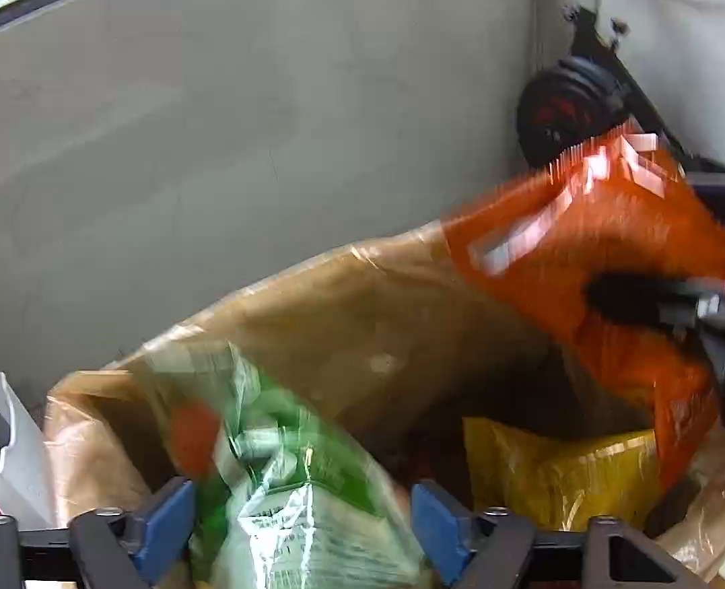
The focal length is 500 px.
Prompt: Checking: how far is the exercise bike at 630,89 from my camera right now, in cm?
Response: around 123.1 centimetres

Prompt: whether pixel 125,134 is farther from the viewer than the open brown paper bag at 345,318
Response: yes

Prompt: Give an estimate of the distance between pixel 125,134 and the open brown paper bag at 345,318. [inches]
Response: around 42.3 inches

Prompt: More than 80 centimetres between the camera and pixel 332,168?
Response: yes

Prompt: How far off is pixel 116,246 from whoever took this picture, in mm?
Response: around 1165 millimetres

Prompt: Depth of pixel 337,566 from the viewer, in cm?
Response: around 10.3 centimetres

